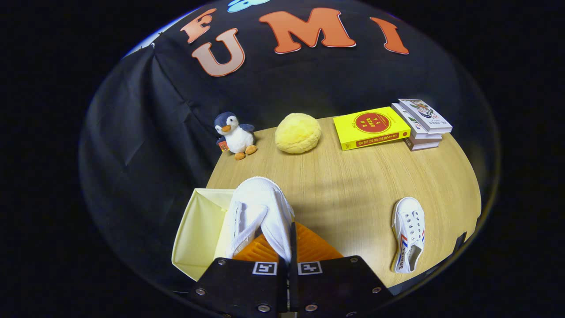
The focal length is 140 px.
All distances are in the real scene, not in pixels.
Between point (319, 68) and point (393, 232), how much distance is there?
2.344 feet

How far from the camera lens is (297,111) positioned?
685 mm

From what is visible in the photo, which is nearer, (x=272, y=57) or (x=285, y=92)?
(x=272, y=57)

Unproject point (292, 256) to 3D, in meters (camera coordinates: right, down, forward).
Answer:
(0.004, 0.073, 0.082)

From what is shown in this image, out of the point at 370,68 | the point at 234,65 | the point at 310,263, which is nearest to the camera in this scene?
the point at 310,263

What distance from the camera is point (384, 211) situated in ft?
0.930

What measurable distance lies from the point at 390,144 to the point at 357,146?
0.439 ft

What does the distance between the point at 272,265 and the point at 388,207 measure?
34.9 cm

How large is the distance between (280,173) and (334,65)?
56.7 cm

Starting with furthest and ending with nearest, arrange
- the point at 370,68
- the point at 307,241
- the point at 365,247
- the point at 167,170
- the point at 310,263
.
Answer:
1. the point at 167,170
2. the point at 370,68
3. the point at 365,247
4. the point at 307,241
5. the point at 310,263

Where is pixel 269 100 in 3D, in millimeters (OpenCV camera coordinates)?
(-89, -372, 657)

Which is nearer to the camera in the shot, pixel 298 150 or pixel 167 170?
pixel 298 150

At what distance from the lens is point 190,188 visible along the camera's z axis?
2.543ft

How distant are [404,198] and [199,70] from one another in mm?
1075

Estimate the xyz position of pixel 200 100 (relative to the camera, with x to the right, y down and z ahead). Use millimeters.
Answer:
(-531, -451, 696)

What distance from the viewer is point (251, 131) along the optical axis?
0.575m

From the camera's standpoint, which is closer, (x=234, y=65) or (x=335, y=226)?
(x=335, y=226)

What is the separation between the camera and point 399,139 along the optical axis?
1.338 ft

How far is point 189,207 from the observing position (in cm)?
26.9

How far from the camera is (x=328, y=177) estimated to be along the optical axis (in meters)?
0.408

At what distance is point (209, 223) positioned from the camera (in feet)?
1.034

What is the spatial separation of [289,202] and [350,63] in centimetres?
66.6

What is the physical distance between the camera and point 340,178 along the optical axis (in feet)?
1.288
